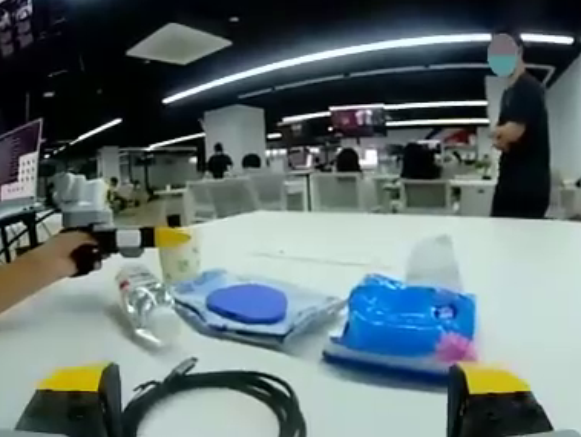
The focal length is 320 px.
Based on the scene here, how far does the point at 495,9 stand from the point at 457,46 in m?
1.141

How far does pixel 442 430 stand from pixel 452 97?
228.96 inches

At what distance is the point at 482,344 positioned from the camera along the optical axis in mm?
263

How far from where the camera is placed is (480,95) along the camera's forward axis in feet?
15.227

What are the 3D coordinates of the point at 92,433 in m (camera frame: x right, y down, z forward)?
(-0.051, 0.056, 0.059)

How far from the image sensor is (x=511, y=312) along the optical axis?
12.32 inches

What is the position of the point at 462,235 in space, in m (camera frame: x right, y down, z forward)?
(0.424, 0.040, 0.723)

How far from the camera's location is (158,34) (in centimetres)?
330.1

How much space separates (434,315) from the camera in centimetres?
24.1

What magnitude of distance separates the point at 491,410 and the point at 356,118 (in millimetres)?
5025

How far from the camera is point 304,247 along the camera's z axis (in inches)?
28.11

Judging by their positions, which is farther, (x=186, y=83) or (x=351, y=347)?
(x=186, y=83)

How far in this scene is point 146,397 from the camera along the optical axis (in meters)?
0.203

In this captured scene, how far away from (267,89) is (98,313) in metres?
5.499

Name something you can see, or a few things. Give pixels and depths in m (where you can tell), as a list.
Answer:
- clear bottle (141, 304)
- blue packet (402, 319): 0.247 m
- coiled cable (210, 427)

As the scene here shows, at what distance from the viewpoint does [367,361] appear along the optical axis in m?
0.251

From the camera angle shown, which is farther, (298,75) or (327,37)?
(298,75)

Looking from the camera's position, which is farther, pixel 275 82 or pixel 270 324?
pixel 275 82
